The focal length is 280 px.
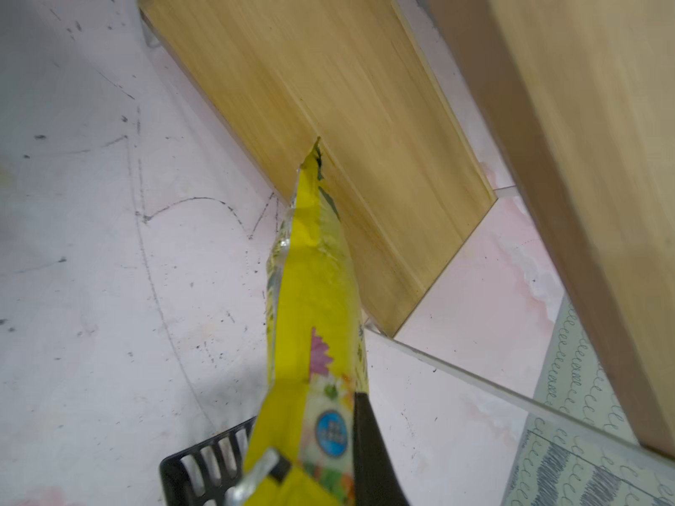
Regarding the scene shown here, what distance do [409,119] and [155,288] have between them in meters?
0.249

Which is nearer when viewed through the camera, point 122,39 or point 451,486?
point 122,39

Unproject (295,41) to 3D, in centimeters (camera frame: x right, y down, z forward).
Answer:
(-3.2, -15.1, 21.6)

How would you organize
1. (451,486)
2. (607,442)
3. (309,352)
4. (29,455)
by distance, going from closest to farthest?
1. (309,352)
2. (607,442)
3. (29,455)
4. (451,486)

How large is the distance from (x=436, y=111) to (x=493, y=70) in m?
0.243

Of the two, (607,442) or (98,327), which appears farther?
(98,327)

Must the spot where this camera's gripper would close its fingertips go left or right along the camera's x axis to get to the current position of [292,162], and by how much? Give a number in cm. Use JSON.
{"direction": "left", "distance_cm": 3.8}

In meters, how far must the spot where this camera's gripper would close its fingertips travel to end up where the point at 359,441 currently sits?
0.026

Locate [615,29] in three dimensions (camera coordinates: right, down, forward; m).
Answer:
(0.081, -0.060, 0.078)

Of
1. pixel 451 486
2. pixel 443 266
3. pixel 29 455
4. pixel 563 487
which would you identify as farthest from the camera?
pixel 563 487

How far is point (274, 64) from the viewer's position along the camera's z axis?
8.23 inches

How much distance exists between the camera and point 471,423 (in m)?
0.349

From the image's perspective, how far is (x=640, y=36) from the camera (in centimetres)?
8.6

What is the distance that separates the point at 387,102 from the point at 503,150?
0.683 feet

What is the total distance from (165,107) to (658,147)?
27.2cm

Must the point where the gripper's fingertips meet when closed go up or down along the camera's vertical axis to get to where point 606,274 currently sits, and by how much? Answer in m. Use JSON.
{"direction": "up", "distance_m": 0.043}

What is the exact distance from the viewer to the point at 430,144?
0.892ft

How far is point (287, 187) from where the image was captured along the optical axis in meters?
0.213

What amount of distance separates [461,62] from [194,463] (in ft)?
0.851

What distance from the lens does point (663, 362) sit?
89 mm

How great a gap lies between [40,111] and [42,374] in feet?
0.505

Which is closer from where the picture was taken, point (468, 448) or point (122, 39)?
point (122, 39)

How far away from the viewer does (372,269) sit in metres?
0.244

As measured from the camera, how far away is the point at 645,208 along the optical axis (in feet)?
0.278

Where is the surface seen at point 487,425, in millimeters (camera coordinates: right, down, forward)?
(194, 206, 362)

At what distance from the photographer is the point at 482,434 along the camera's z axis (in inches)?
14.07

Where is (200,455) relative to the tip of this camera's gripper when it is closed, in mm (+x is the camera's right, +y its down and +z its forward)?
(-97, 79, 102)
